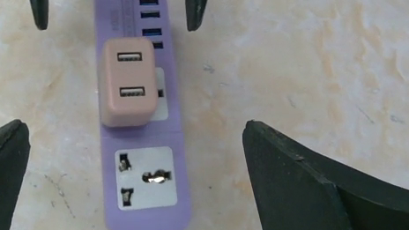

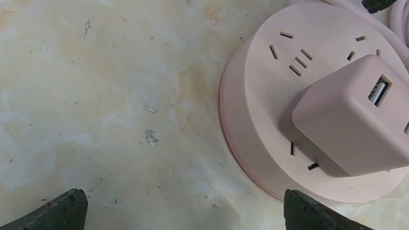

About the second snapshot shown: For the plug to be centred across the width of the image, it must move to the left.
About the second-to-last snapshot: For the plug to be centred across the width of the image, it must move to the right.
